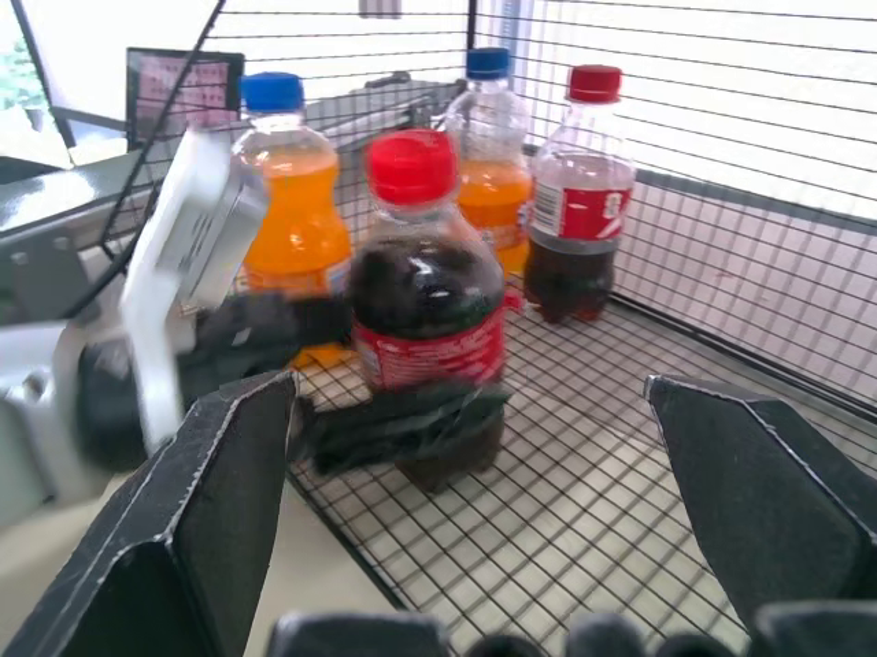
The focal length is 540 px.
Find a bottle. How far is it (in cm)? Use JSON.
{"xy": [583, 167], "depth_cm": 31.6}
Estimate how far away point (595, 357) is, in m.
0.346
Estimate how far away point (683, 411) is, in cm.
9.4
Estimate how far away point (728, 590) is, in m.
0.081
